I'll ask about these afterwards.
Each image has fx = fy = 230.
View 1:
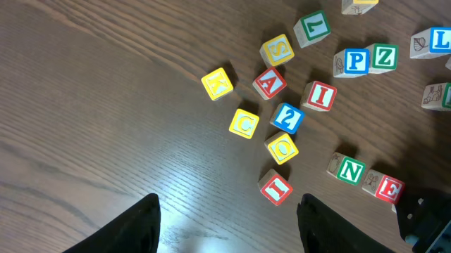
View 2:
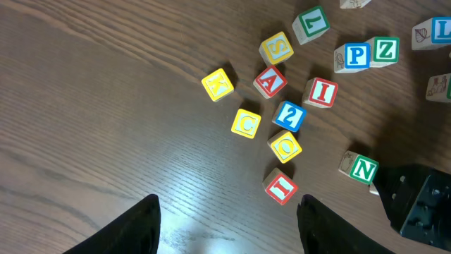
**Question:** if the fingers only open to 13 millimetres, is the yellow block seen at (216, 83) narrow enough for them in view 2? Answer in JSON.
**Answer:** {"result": false}

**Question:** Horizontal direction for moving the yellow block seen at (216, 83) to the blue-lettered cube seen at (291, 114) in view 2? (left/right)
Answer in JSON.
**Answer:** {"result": "right"}

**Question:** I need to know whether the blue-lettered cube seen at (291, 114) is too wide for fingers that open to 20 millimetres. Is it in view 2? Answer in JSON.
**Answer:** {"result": true}

